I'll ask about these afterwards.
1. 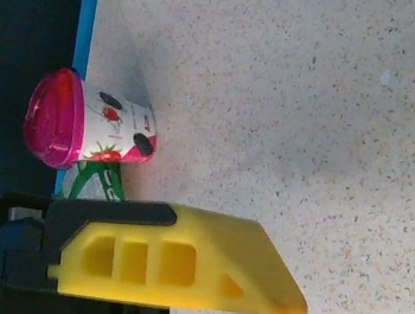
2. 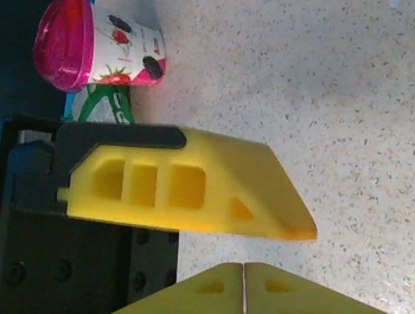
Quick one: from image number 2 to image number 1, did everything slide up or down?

down

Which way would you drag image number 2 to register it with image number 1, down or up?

down

